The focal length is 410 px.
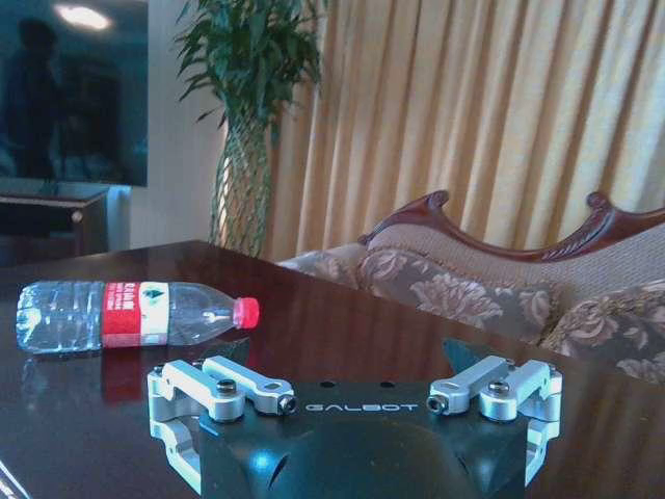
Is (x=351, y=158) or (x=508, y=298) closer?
(x=508, y=298)

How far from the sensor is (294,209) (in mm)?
2814

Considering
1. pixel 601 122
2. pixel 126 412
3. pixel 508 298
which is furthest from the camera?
pixel 601 122

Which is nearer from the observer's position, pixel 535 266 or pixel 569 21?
pixel 535 266

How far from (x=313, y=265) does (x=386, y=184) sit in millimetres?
1138

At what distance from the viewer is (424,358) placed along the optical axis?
422 mm

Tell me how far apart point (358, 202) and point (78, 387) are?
2.33 m

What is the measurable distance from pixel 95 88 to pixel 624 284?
248.4 cm

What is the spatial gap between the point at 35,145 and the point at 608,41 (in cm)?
274.8

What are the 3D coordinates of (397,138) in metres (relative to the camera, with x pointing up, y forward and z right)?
(0.660, 2.369, 0.399)

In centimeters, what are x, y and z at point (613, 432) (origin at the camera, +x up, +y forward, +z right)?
(-14.7, 32.7, 23.1)

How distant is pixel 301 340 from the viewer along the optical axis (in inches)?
17.05

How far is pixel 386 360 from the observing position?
40.8 cm

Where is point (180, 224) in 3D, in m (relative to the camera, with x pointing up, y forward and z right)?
(0.195, 2.843, -1.043)

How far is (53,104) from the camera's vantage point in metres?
2.02

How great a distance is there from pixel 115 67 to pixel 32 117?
1.571 ft

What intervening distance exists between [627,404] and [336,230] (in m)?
2.32

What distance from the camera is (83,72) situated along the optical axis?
2024mm

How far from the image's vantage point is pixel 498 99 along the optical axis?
203.5 centimetres

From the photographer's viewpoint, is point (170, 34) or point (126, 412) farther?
point (170, 34)

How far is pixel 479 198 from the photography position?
2.16 metres

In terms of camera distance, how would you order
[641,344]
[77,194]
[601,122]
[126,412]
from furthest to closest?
[77,194], [601,122], [641,344], [126,412]

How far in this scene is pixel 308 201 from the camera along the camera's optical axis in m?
2.71
